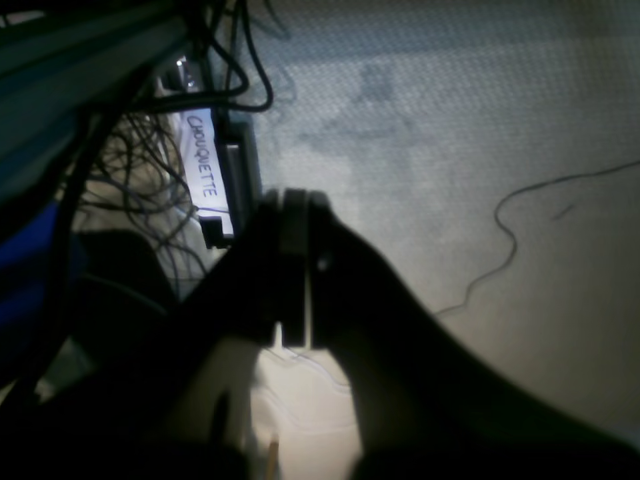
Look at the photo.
In this photo, does the surface at column 531, row 165 lie less than 100 centimeters from the point the shot was taken from?
Yes
Give the depth of the surface at column 511, row 161 relative to the camera. In centimetres, please.
48.6 centimeters
is the surface at column 485, row 141 further away than 110 centimeters from cam
No
How much distance separates the camera from the surface at column 571, row 168 (centimetres)?
49.4 centimeters
